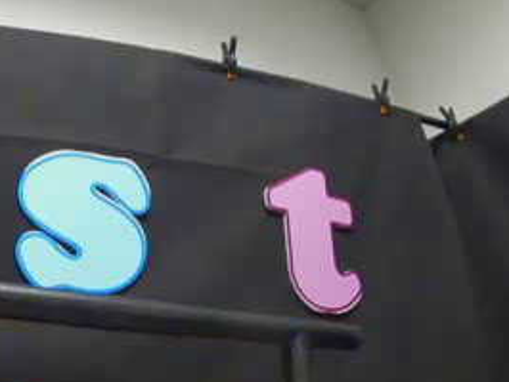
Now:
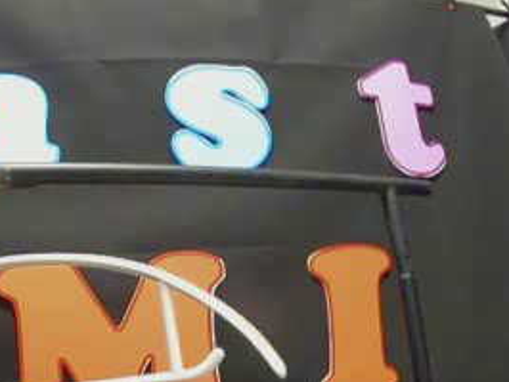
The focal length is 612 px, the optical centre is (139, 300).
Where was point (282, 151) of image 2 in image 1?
[157, 269]
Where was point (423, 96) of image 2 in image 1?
[341, 214]
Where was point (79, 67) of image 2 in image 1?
out of view
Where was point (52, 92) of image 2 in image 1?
out of view
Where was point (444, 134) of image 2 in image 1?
[361, 262]
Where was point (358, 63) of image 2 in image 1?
[268, 168]
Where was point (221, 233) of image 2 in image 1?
[67, 371]
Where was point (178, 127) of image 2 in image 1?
[30, 226]
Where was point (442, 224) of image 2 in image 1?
[351, 370]
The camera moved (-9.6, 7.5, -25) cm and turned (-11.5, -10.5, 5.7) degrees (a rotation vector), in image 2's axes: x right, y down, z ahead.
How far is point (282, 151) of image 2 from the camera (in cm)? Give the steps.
Same point in image 1: (157, 269)
Lens distortion: too large to triangulate
Depth by eye ≈ 111.7 cm
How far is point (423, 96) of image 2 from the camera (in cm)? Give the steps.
Same point in image 1: (341, 214)
Lens distortion: too large to triangulate
Depth by eye ≈ 119.7 cm
